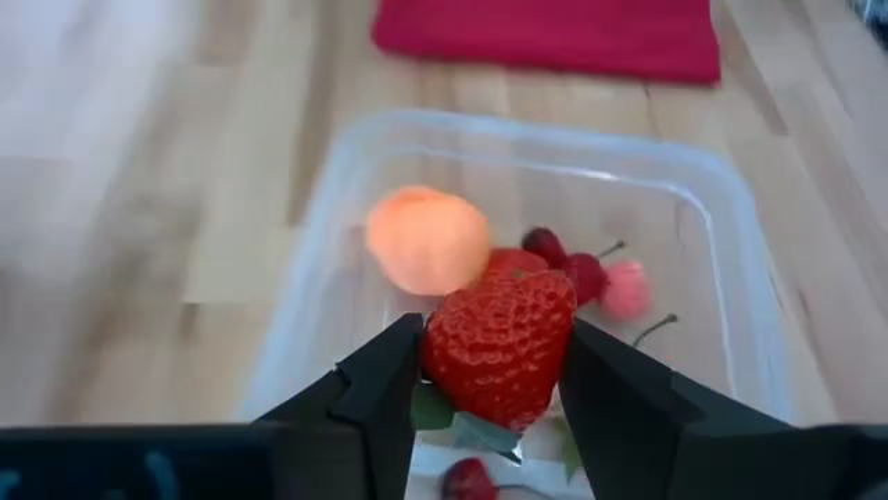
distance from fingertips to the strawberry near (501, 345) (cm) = 1.6
